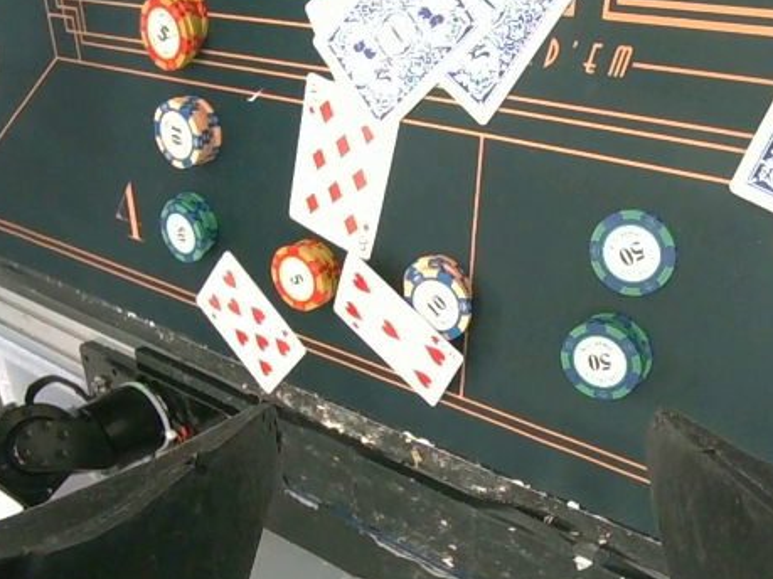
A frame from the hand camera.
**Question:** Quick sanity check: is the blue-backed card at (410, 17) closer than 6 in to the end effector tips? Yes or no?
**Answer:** no

